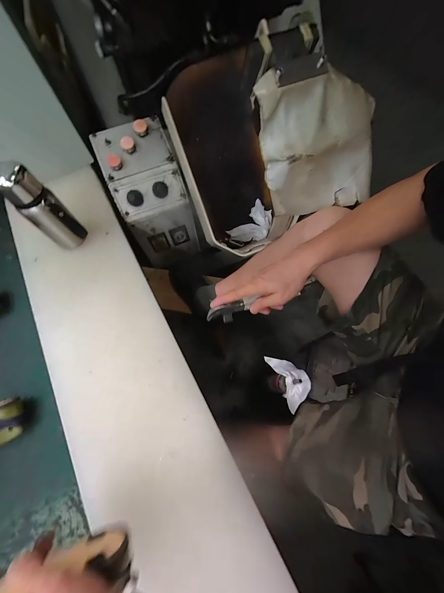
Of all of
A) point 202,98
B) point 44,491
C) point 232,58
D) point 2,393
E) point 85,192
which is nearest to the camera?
point 44,491

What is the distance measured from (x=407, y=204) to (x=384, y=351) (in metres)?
0.261

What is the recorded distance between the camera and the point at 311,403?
0.534m

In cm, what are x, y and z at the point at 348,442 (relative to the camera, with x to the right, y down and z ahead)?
(23.6, 27.3, 43.4)

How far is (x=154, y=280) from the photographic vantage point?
81.4cm

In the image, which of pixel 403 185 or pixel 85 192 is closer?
pixel 403 185

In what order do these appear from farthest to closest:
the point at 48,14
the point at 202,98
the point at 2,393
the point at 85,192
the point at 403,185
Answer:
the point at 48,14
the point at 85,192
the point at 202,98
the point at 2,393
the point at 403,185

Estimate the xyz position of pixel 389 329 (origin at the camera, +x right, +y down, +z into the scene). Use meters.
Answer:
(0.310, 0.061, 0.430)

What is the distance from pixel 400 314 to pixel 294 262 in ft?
0.767

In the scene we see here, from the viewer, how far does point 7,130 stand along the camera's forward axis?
54.2cm

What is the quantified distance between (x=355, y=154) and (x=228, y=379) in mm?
1046

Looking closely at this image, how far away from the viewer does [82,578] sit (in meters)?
0.247

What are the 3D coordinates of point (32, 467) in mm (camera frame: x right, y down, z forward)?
(-352, 318, 432)

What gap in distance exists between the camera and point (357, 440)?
1.400 feet

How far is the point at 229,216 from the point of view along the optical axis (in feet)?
2.238

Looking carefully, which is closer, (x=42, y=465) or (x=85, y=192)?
(x=42, y=465)

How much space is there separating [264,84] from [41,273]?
59.1cm

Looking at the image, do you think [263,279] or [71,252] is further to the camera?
[71,252]

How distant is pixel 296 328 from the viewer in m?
1.194

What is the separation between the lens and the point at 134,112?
2.479 feet

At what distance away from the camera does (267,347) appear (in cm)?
122.4

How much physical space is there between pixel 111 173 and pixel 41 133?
18.0 centimetres

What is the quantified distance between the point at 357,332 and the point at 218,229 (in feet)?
1.490
